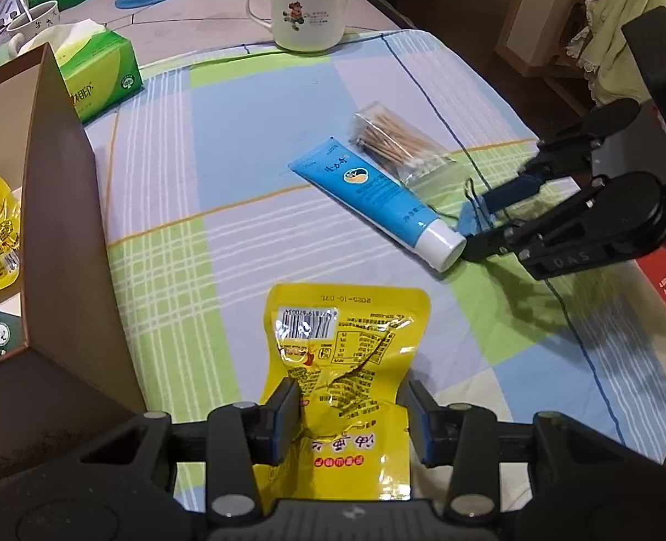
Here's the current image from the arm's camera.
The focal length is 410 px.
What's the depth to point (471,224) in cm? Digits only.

27.3

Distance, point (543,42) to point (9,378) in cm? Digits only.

226.5

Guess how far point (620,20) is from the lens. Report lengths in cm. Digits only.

119.7

